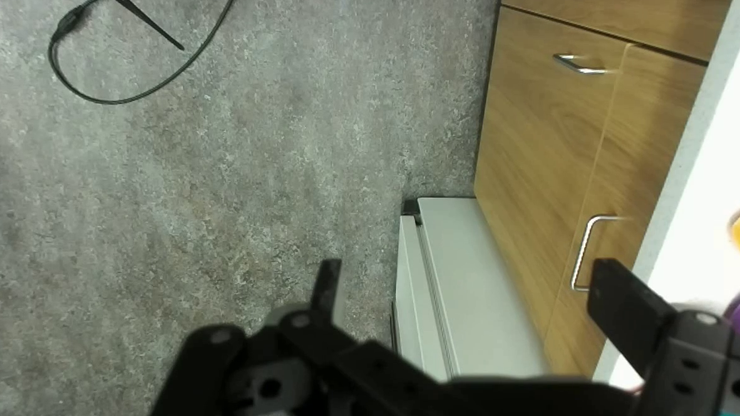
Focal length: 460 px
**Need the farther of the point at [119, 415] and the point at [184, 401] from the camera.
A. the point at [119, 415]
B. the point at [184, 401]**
A

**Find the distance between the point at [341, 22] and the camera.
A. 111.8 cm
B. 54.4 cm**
A

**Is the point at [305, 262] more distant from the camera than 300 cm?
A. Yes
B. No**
B

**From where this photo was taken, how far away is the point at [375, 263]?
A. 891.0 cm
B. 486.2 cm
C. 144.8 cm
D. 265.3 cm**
C

